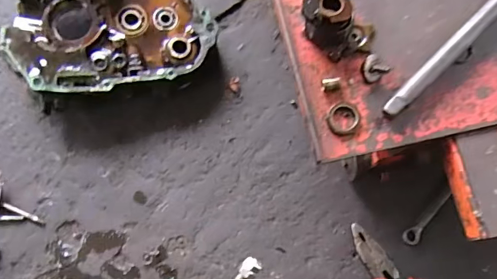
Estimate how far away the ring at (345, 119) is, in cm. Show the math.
Edge pixels: (326, 119), (360, 119)
Real size ≈ 2.8 cm
Apparent size = 360 − 326 = 34 px
Focal length ≈ 420 px
Depth = focal length × real size / apparent size = 420 × 2.8 / 34 = 34.6 cm
